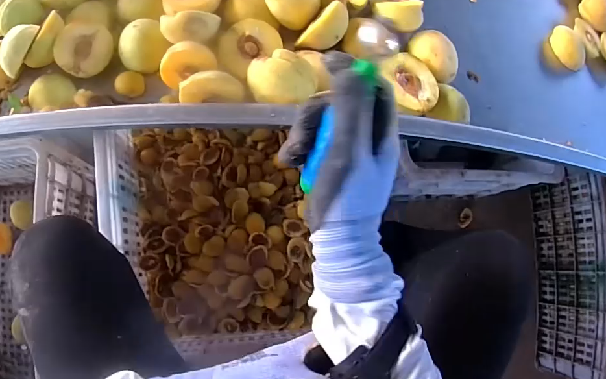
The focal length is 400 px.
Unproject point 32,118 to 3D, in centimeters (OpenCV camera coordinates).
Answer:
(-28.7, -9.0, 35.9)

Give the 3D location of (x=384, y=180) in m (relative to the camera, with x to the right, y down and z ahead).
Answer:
(0.057, -0.007, 0.273)

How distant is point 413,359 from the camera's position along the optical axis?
0.262m

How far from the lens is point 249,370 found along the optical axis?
0.252m

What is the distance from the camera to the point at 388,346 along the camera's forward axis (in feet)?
0.849

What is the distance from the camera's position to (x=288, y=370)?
0.255m

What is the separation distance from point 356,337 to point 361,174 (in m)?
0.111

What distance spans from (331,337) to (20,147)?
1.828 feet

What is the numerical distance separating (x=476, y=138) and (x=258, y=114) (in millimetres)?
232

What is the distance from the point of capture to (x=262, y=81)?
0.386m

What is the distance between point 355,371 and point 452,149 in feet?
1.991

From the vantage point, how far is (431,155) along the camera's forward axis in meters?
0.783

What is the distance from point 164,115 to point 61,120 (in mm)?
121

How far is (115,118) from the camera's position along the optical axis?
36.2 centimetres

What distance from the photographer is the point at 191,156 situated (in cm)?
66.1

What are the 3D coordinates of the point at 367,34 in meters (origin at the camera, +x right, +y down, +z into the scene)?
(0.046, -0.100, 0.245)

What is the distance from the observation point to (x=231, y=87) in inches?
15.04
